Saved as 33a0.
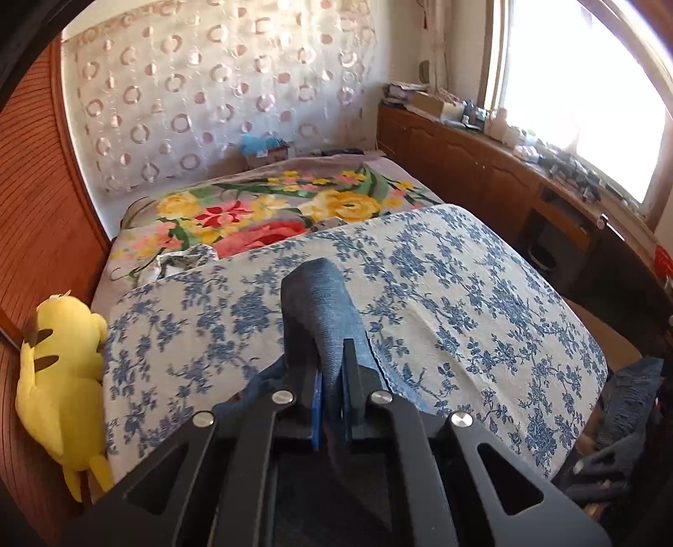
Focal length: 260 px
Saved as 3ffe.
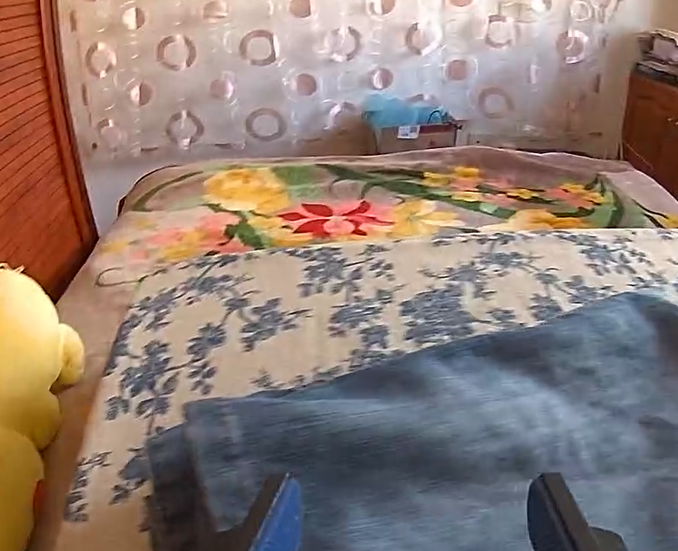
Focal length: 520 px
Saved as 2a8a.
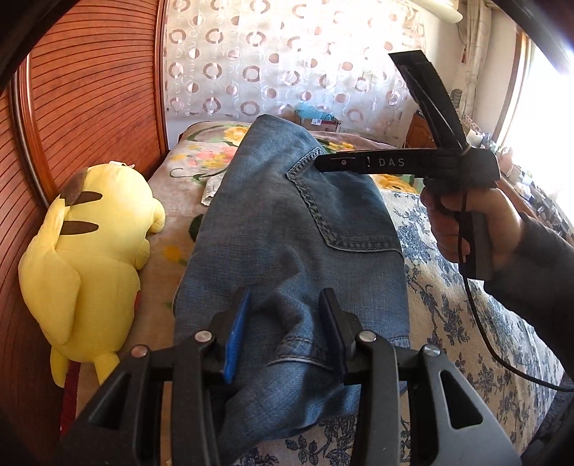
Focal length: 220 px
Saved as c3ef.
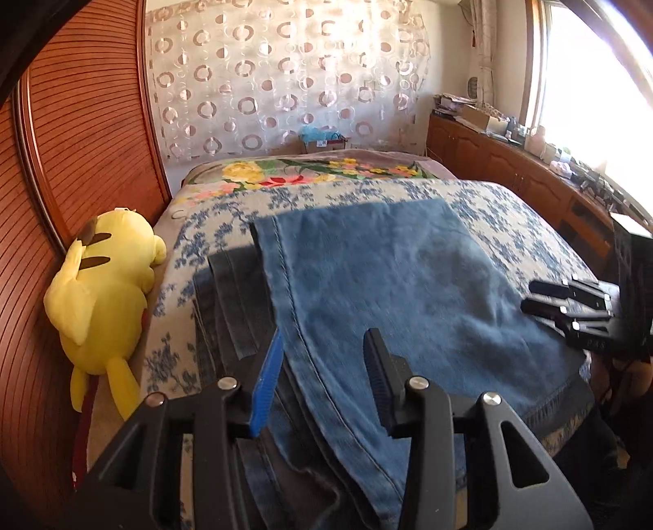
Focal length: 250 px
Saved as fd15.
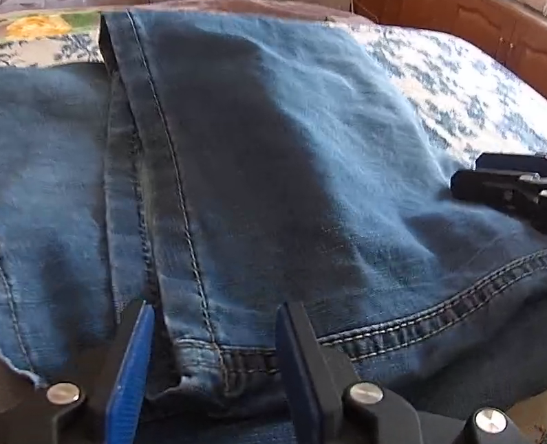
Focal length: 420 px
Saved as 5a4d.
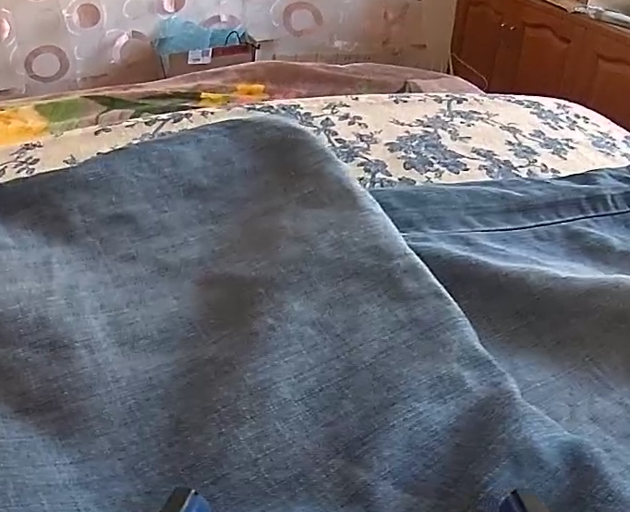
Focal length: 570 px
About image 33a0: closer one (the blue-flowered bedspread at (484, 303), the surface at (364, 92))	the blue-flowered bedspread at (484, 303)
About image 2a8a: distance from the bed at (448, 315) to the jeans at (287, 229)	18.8 cm
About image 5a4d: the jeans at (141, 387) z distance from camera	15.5 cm
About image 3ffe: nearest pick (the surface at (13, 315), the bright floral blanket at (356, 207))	the surface at (13, 315)
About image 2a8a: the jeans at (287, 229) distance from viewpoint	14.4 cm
